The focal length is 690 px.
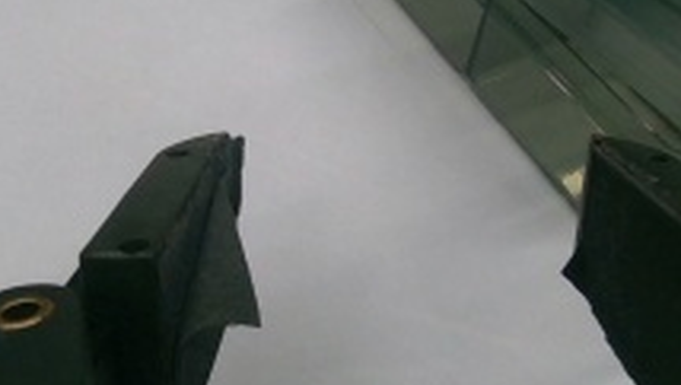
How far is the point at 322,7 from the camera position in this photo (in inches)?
8.68

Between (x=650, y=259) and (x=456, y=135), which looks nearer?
(x=650, y=259)

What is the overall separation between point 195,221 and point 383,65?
0.134 meters

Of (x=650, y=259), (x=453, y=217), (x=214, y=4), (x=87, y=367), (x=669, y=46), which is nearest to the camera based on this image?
(x=87, y=367)

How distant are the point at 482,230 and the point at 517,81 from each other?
4.1 centimetres

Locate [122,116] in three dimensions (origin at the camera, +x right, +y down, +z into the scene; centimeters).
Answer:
(-6.0, -2.1, 19.0)

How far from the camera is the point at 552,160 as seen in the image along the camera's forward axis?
0.184 metres

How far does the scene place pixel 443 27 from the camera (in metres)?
0.203

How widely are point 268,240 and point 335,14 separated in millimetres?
85

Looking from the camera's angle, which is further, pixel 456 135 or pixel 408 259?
pixel 456 135

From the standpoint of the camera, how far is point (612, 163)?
0.091 meters

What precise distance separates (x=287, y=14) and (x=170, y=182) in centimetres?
14.2

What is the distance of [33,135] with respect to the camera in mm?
184

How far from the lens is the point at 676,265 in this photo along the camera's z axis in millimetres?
78

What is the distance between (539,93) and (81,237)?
120mm

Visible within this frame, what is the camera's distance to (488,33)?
7.23 inches

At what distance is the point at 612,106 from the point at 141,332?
4.66 inches

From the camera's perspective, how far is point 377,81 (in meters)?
0.205

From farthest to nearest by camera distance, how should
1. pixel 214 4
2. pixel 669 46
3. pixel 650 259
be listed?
pixel 214 4 > pixel 669 46 > pixel 650 259

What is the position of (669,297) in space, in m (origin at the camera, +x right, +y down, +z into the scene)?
(0.038, 0.012, 0.080)

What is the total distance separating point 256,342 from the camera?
157 millimetres

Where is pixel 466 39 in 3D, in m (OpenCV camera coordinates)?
(0.036, -0.044, 0.196)

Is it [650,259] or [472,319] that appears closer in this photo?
[650,259]
